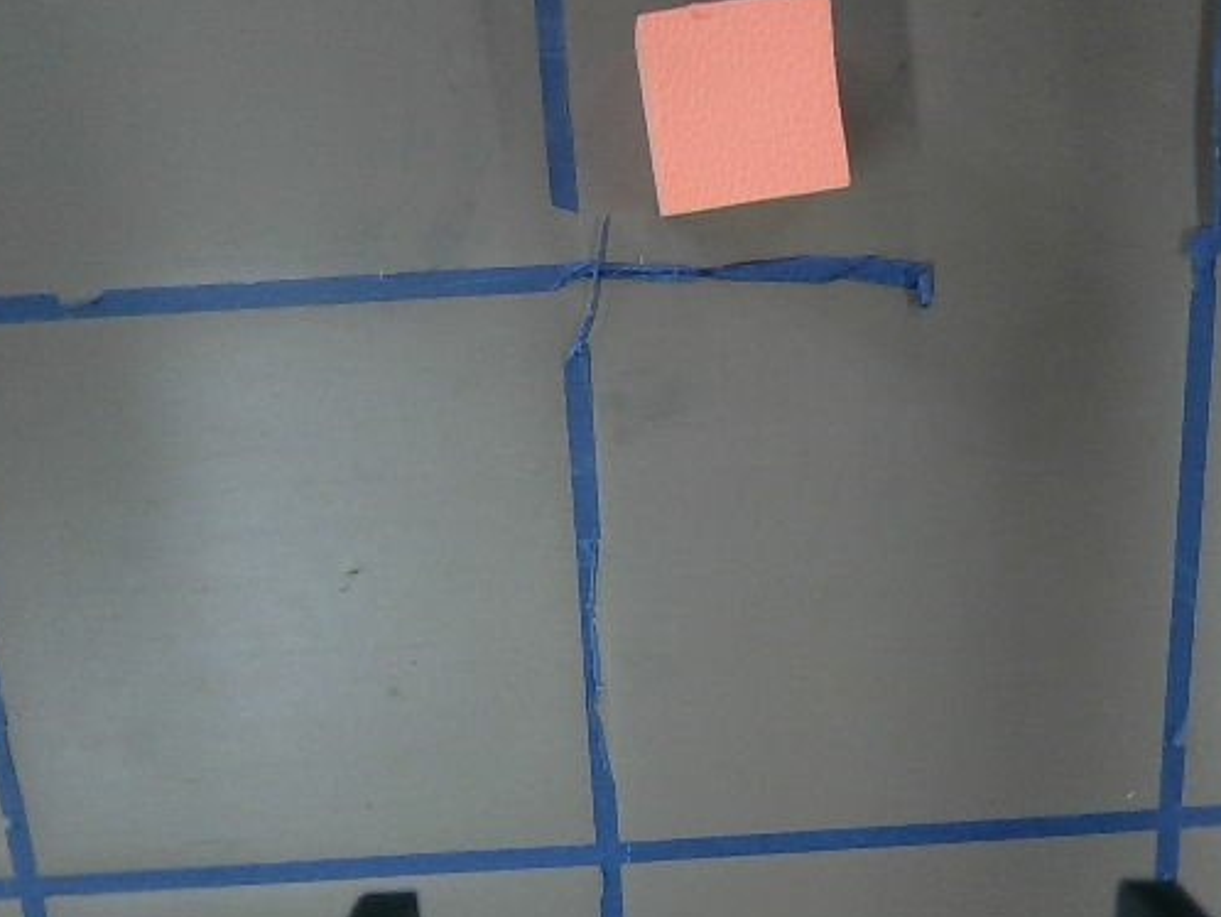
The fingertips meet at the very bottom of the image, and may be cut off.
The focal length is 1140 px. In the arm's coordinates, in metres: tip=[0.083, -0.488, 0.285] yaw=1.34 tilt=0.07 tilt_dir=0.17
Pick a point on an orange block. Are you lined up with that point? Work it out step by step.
Orange block: pixel (739, 89)
Where the gripper would land: (693, 530)
Error right in the image ~ 0.016 m
Error up in the image ~ 0.152 m
Image right, in the arm's axes = (cos(yaw), sin(yaw)) = (cos(1.34), sin(1.34)) = (0.229, 0.973)
Image up, in the arm's axes = (-sin(yaw), cos(yaw)) = (-0.973, 0.229)
Move = error right * image right + error up * image up = 0.016 * (0.229, 0.973) + 0.152 * (-0.973, 0.229) = (-0.144, 0.050) m
Goal = tip + move = (0.083, -0.488) + (-0.144, 0.050) = (-0.061, -0.438) m
Distance to move = sqrt((-0.144)**2 + 0.050**2) = 0.152 m
Lined up (within 0.02 m)? 0.152 >= 0.02, so no
